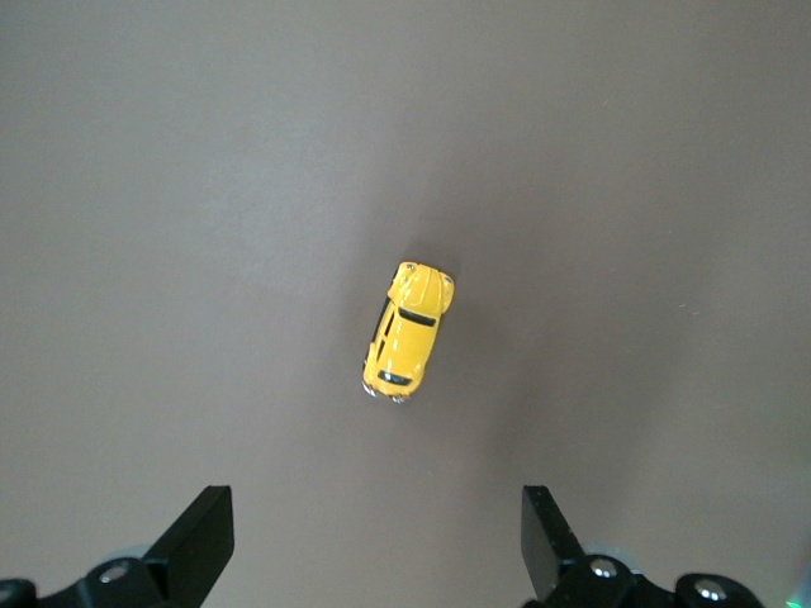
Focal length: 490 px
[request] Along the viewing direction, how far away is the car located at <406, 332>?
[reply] 0.368 m.
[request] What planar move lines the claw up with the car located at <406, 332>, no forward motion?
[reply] 0.007 m right; 0.027 m up.
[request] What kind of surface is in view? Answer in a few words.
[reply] A plain, smooth grey surface.
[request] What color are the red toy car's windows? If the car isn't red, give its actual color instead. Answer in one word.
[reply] Yellow
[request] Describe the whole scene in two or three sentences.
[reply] A small toy car sits near the middle of an otherwise bare surface, seen from above. Two dark gripper fingers reach in from the bottom left and bottom right. Soft shadows fall across the surface around the toy.
